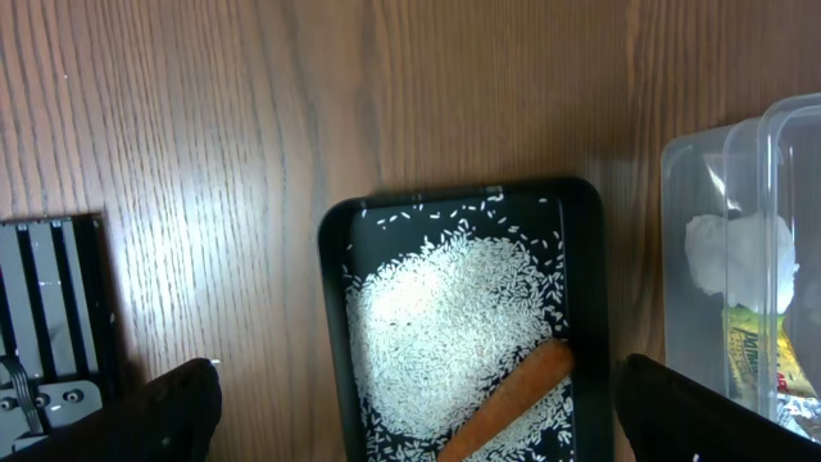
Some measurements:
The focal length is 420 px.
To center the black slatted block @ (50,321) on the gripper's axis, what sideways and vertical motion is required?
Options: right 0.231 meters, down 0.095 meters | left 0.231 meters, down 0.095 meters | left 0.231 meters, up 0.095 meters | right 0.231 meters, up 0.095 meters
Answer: left 0.231 meters, down 0.095 meters
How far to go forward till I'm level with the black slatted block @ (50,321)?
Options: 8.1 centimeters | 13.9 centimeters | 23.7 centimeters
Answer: 13.9 centimeters
